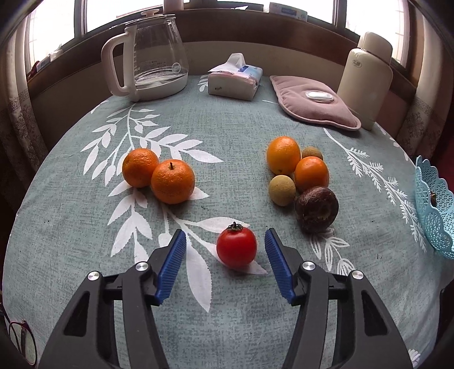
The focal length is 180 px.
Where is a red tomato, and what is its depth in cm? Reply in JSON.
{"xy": [236, 248], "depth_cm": 10.9}
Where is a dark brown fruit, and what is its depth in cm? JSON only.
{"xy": [316, 209], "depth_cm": 12.7}
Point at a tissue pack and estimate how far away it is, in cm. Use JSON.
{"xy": [234, 82], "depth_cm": 28.4}
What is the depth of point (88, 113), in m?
0.263
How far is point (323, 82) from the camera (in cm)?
46.2
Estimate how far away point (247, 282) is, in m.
0.113
